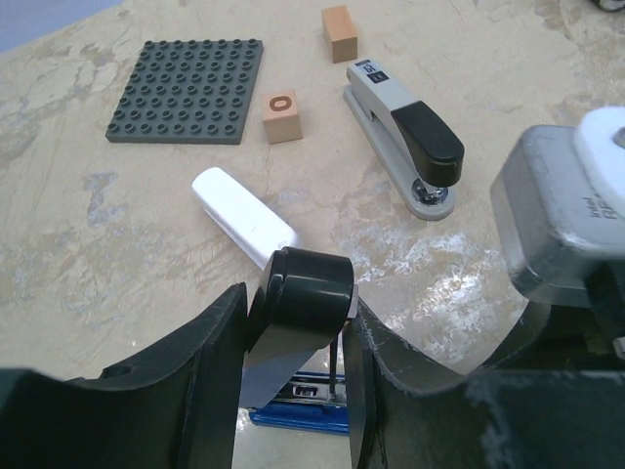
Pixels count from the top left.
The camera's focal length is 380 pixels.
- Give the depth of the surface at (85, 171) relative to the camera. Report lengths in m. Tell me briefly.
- I'd estimate 0.341 m.
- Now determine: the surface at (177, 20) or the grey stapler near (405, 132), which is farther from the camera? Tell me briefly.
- The surface at (177, 20), I'd say.
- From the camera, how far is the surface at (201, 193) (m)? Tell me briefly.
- Depth: 0.271 m.
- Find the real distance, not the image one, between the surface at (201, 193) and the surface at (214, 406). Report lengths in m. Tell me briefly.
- About 0.208 m, straight-line.
